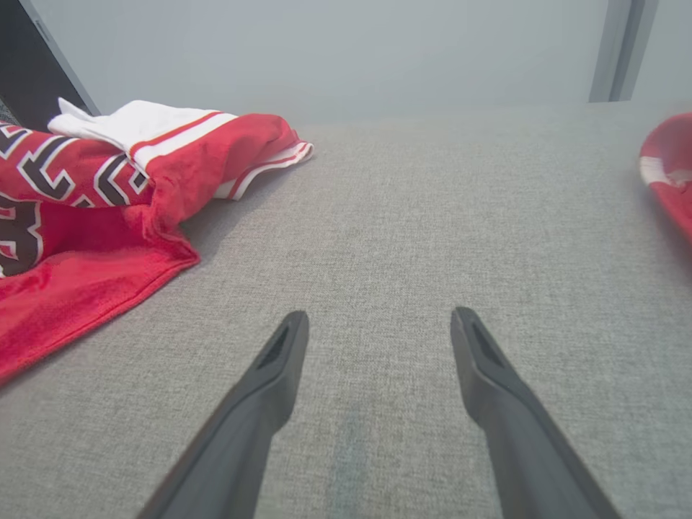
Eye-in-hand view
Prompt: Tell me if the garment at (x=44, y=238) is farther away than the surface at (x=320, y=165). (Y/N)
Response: N

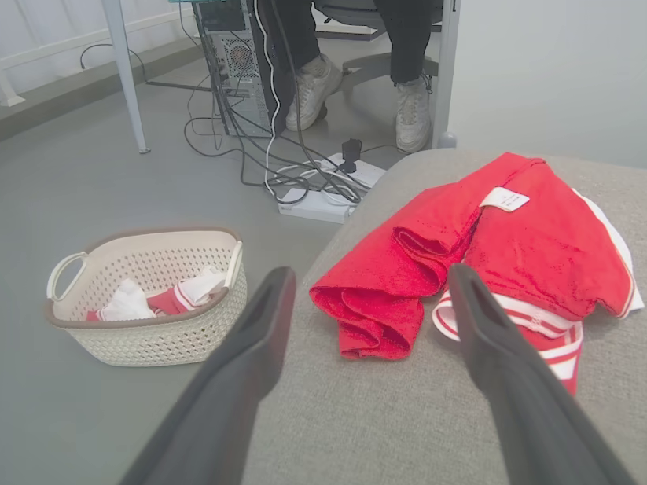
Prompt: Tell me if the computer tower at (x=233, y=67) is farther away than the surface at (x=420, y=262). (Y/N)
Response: Y

